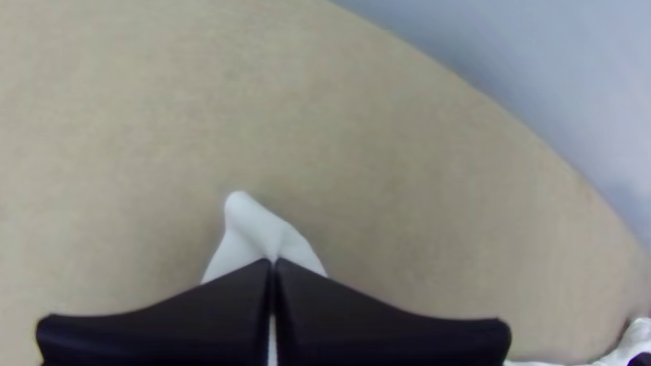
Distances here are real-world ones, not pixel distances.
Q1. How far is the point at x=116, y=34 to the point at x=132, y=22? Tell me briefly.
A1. Around 1.2 centimeters, point to point.

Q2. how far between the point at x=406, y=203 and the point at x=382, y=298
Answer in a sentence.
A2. It comes to 5.2 centimeters.

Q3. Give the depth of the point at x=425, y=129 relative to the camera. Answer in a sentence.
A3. I'd say 20.3 centimeters.

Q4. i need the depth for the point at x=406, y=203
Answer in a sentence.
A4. The camera is 18.4 centimeters from the point at x=406, y=203.

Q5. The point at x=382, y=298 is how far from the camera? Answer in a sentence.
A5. Its depth is about 16.5 centimeters.

